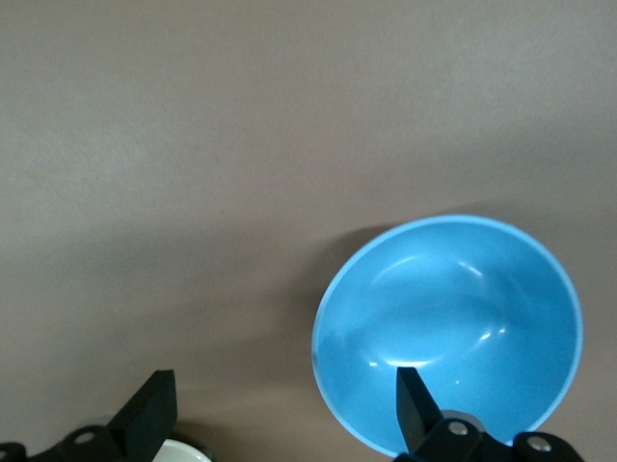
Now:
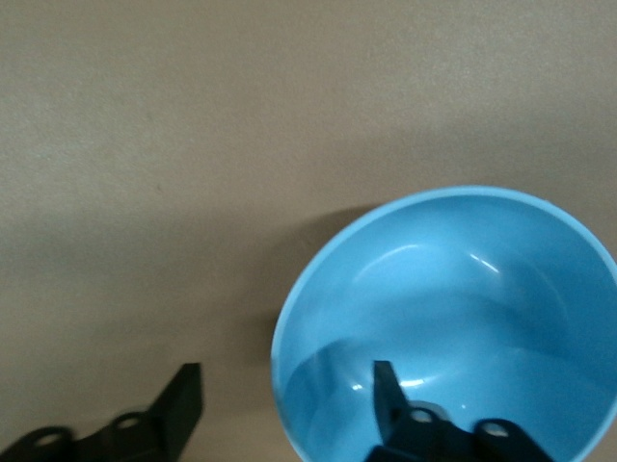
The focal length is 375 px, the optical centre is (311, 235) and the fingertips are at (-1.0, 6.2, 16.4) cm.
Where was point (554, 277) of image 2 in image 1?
[524, 280]
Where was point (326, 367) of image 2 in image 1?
[350, 347]
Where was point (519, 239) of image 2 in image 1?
[497, 253]
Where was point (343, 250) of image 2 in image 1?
[363, 259]
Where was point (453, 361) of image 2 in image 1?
[448, 347]
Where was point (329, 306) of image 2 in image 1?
[353, 303]
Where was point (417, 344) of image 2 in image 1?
[420, 333]
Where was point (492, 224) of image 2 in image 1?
[477, 242]
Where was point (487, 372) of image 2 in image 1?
[473, 354]
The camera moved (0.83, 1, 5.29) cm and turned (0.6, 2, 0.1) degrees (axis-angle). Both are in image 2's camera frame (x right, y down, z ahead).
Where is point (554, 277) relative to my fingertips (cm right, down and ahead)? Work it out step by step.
In image 1: (524, 280)
Lens distortion: small
Without the rotation = (524, 280) rotated by (-0.6, -2, -0.1) degrees = (507, 283)
Shift in x = 507 - 554 = -47 px
Pixels from centre = 507 - 311 = 196 px
Depth = (focal length · move right - pixels from centre · move ahead) / shift = (375 · 0.83 - 196 · 5.29) / (-47) = (311.25 - 1036.84) / (-47) = -725.59 / (-47) = 15.4 cm
Right of the camera ≈ 10.1 cm
Down from the camera ≈ 1.8 cm
Offset = (right, down, depth) - fingertips = (10.1, 1.8, 15.4) - (-1.0, 6.2, 16.4) = (11.1, -4.4, -1.0) cm
Is that point where the fingertips would close? no
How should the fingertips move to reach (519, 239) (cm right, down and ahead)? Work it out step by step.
In image 1: (497, 253)
Lens distortion: small
Without the rotation = (497, 253) rotated by (-0.6, -2, -0.1) degrees = (481, 256)
Shift in x = 481 - 519 = -38 px
Pixels from centre = 481 - 311 = 170 px
Depth = (focal length · move right - pixels from centre · move ahead) / shift = (375 · 0.83 - 170 · 5.29) / (-38) = (311.25 - 899.3) / (-38) = -588.05 / (-38) = 15.5 cm
Right of the camera = (x - centre x) · depth / focal length = (519 - 311) · 15.5 / 375 = 8.6 cm
Down from the camera = (y - centre y) · depth / focal length = (239 - 235) · 15.5 / 375 = 0.2 cm
Offset = (right, down, depth) - fingertips = (8.6, 0.2, 15.5) - (-1.0, 6.2, 16.4) = (9.6, -6.0, -0.9) cm
Is that point where the fingertips would close? no
